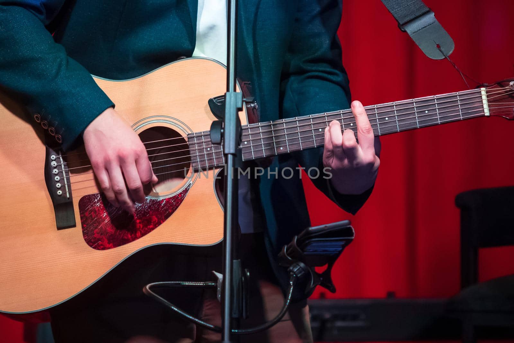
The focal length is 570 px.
grip width for the guitar bridge at <59, 188>: 35 mm
the guitar neck at <315, 125> overall length: 475 mm
the fret wire at <204, 151> longest visible dimension: 52 mm
Euclidean distance the fret wire at <204, 151> to the guitar string at <307, 129>: 167 mm
the guitar neck at <315, 125> distance from viewpoint: 913 mm
